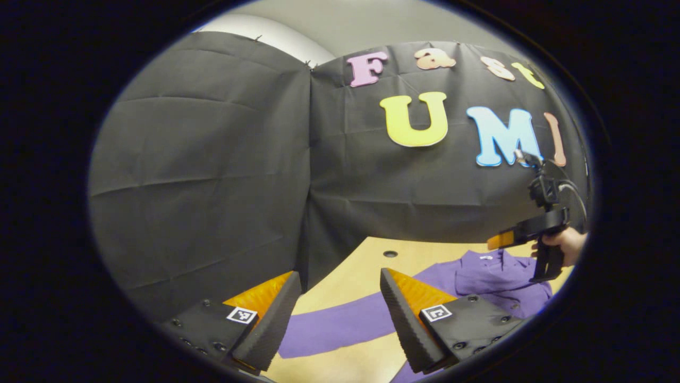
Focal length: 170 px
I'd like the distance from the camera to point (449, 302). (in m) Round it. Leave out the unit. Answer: 0.07
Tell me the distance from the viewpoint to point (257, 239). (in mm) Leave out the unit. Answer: 791
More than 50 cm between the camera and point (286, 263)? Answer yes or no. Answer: yes
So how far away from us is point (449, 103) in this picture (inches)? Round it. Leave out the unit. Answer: 23
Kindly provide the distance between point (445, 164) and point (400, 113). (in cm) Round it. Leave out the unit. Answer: 38
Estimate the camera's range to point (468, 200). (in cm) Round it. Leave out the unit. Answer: 59
